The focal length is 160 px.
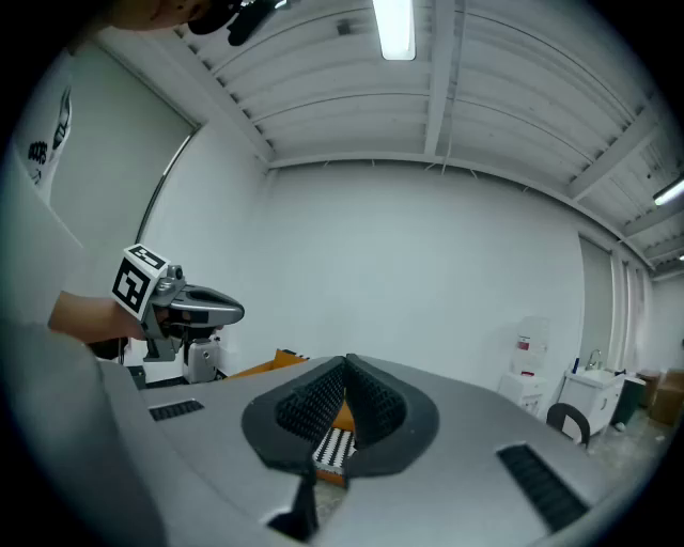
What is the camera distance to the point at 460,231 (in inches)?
54.62

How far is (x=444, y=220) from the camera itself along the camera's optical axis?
144.6 cm

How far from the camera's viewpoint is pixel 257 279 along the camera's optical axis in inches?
71.58

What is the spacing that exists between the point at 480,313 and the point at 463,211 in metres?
1.05

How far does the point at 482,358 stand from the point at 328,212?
2166 millimetres

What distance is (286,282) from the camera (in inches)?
67.31

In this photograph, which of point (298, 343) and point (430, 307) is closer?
point (430, 307)

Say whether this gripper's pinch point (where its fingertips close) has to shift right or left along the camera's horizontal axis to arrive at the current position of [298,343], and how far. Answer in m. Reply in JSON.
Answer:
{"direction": "left", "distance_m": 0.451}

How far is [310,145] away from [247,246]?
1569 mm

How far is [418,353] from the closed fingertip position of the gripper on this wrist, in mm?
1492

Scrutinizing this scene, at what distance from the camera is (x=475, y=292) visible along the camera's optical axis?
1253mm

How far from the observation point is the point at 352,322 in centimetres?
146.8

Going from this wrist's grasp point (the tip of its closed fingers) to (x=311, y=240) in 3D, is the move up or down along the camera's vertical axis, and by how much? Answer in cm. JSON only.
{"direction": "up", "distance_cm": 42.3}

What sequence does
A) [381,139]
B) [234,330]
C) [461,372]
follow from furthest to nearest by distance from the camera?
[234,330], [381,139], [461,372]

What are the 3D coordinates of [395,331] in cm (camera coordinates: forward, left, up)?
(136.0, -46.5, -51.0)

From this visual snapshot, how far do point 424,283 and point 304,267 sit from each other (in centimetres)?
121.3

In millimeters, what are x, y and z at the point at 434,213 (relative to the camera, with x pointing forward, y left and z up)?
(1482, -934, 633)

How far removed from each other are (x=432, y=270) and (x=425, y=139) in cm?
132.2

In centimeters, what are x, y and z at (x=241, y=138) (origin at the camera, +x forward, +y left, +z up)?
(148.3, 130.2, 173.1)

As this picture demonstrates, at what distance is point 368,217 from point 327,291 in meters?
0.87

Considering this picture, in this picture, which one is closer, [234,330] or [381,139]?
[381,139]

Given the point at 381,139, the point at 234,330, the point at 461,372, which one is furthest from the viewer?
the point at 234,330

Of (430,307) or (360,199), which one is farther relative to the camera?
(360,199)

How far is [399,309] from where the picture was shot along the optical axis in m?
1.40

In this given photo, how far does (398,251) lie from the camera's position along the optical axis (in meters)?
1.50

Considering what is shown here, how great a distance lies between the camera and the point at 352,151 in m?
1.58

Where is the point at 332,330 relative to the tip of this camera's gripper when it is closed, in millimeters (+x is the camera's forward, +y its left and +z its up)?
(1387, 95, -483)
